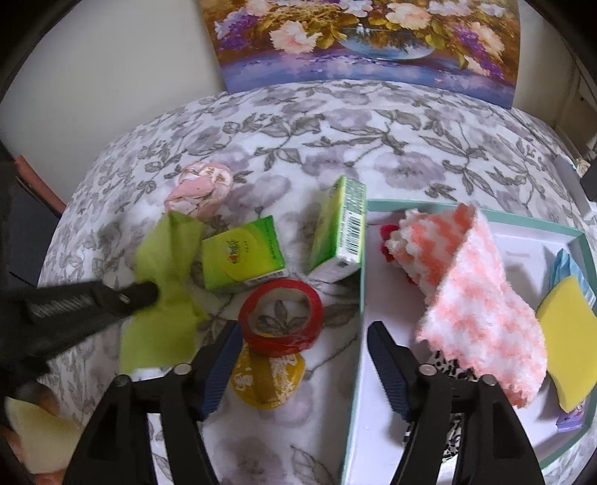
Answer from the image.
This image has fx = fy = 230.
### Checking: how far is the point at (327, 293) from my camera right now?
16.6 centimeters

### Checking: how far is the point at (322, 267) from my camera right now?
14.3 centimeters

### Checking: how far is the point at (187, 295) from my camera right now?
15.5 centimeters

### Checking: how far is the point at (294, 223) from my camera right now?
19.5 centimeters

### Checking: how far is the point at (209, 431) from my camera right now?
13.4 centimeters

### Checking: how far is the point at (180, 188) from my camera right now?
19.1 centimeters

